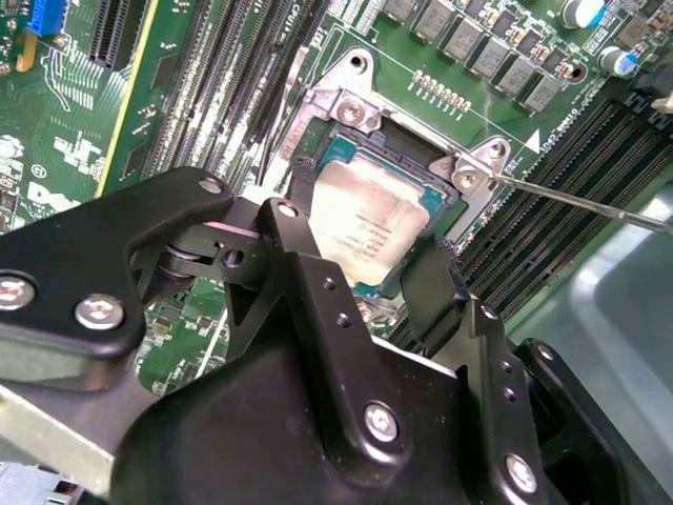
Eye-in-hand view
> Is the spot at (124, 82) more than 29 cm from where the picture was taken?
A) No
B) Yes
A
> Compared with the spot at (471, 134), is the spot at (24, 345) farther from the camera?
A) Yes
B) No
B
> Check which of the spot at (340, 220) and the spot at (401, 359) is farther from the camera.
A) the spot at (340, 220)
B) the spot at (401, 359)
A
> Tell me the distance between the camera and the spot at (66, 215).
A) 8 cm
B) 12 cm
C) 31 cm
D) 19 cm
A
